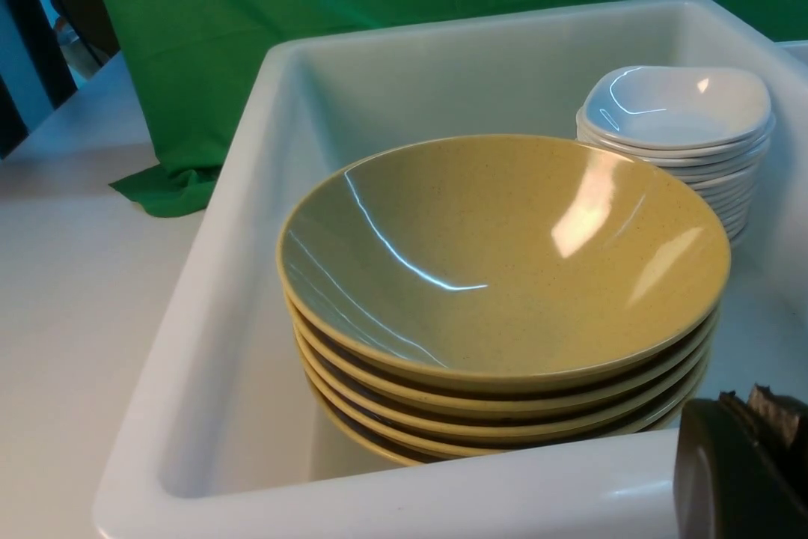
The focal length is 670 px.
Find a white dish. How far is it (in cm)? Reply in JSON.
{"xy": [656, 107], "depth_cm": 51.4}
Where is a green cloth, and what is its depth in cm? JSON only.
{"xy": [194, 42], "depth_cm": 64.6}
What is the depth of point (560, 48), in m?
0.629
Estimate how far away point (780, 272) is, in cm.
49.4
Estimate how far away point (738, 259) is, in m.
0.535
